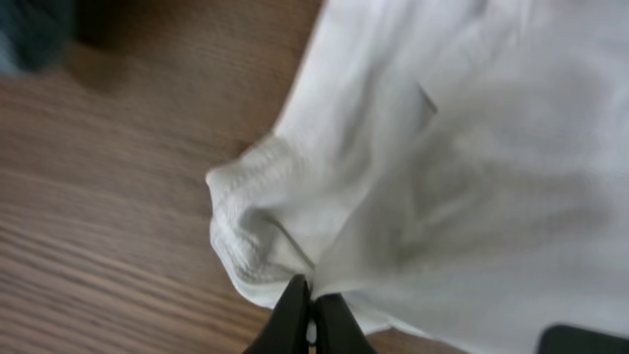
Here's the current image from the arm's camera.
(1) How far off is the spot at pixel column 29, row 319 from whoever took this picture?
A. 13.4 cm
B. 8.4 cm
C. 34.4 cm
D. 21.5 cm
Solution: A.
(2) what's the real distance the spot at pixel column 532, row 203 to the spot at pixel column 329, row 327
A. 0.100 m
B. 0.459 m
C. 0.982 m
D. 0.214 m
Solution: A.
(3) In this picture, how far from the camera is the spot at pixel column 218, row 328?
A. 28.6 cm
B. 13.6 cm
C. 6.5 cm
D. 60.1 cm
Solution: B.
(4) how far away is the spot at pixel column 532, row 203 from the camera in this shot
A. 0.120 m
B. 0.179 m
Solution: A.
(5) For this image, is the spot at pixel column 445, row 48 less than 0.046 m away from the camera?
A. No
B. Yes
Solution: A.
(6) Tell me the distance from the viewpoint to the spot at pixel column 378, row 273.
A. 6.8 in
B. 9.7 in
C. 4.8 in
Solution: C.
